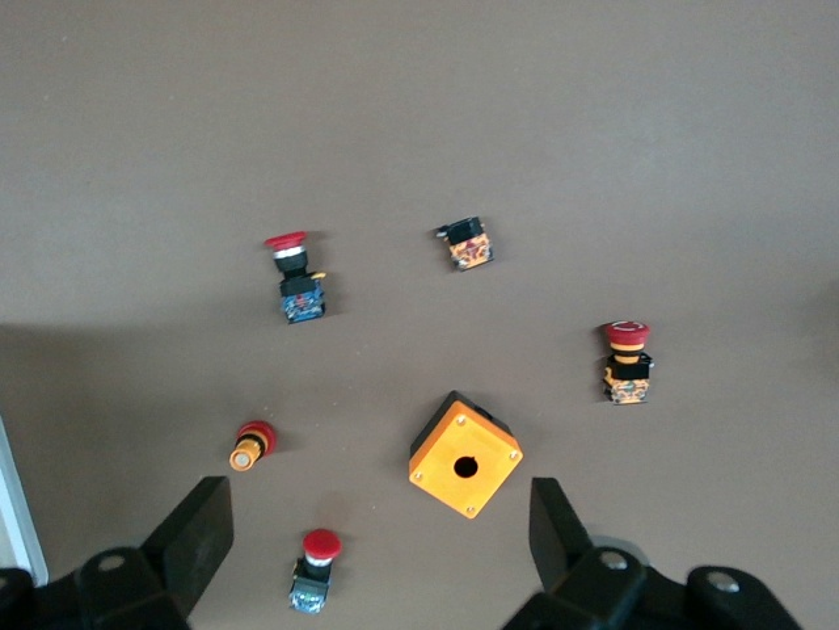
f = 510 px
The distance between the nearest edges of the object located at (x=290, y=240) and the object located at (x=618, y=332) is 28.9 centimeters.
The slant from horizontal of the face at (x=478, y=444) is 1°.
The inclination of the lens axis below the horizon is 80°.
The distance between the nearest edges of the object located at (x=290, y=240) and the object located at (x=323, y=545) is 28.7 centimeters.
